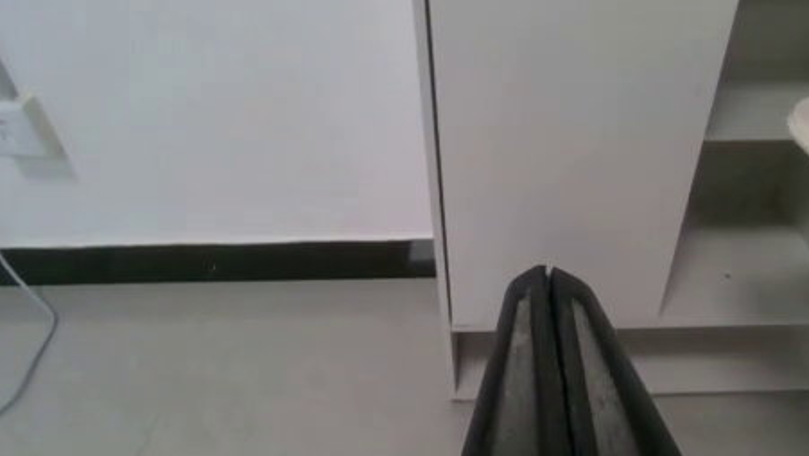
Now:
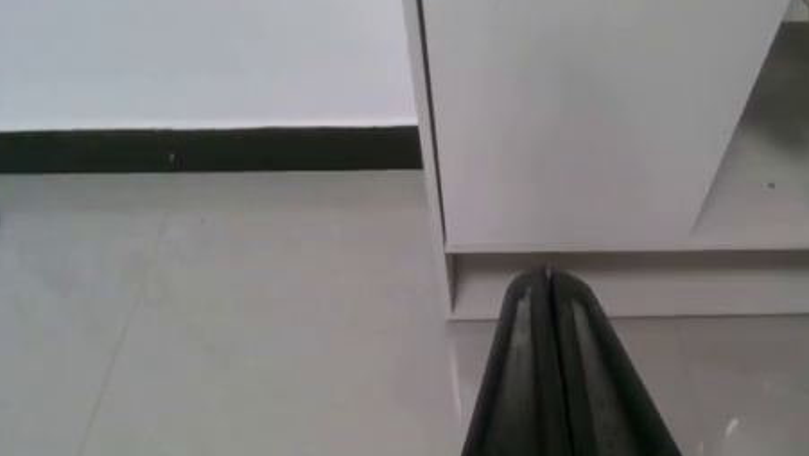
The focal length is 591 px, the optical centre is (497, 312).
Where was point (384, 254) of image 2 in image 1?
[395, 346]
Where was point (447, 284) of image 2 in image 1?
[452, 364]
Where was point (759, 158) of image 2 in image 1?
[714, 253]
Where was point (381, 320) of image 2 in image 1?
[392, 402]
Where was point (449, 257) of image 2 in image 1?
[454, 337]
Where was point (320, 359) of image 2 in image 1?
[336, 437]
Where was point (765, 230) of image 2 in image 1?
[723, 311]
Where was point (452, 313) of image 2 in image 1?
[456, 393]
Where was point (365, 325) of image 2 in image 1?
[377, 407]
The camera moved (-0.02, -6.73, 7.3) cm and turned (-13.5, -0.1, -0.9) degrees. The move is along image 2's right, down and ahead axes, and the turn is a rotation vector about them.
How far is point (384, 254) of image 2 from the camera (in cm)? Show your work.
In image 1: (395, 346)
Lens distortion: small
With the camera's turn undone = (395, 346) rotated by (13.5, 0.1, 0.9) degrees = (395, 204)
Parallax in y = 204 − 254 = -50 px
Pixels from centre = 204 − 312 = -108 px
Depth = (focal length × move down − pixels from centre × move ahead) ÷ parallax = (591 × (-6.73) − (-108) × 7.3) ÷ (-50) = (-3977.43 − (-788.4)) ÷ (-50) = -3189.03 ÷ (-50) = 63.8 cm
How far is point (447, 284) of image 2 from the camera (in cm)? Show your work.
In image 1: (452, 364)
Lens distortion: small
With the camera's turn undone = (452, 364) rotated by (13.5, 0.1, 0.9) degrees = (453, 223)
Parallax in y = 223 − 284 = -61 px
Pixels from centre = 223 − 312 = -89 px
Depth = (focal length × move down − pixels from centre × move ahead) ÷ parallax = (591 × (-6.73) − (-89) × 7.3) ÷ (-61) = (-3977.43 − (-649.7)) ÷ (-61) = -3327.73 ÷ (-61) = 54.6 cm
